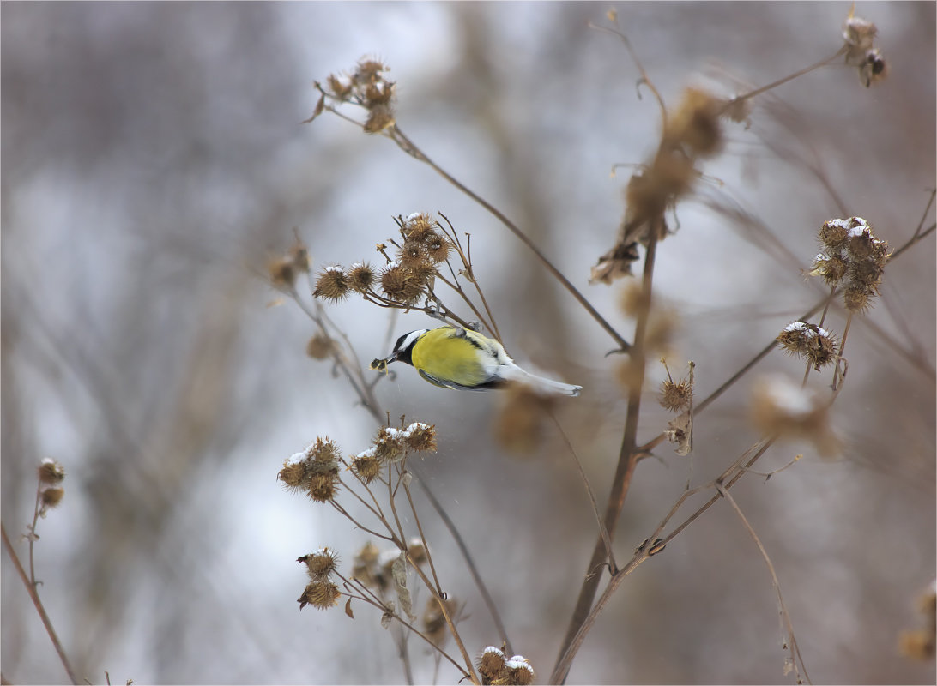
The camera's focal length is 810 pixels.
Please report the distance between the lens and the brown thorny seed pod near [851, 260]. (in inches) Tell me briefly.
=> Approximately 19.1 in.
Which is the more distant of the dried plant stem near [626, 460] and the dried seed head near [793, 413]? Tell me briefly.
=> The more distant is the dried plant stem.
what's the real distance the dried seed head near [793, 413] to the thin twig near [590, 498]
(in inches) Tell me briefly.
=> Best guess: 5.6 in.
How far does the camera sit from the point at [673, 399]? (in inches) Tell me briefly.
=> Close to 19.6 in.
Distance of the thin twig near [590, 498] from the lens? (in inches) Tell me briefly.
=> Approximately 19.0 in.
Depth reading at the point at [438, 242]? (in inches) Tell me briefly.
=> The camera is 21.1 in from the point at [438, 242].
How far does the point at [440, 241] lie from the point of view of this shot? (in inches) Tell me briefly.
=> I'd estimate 21.1 in.
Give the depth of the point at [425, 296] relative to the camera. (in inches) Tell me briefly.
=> Its depth is about 21.2 in.
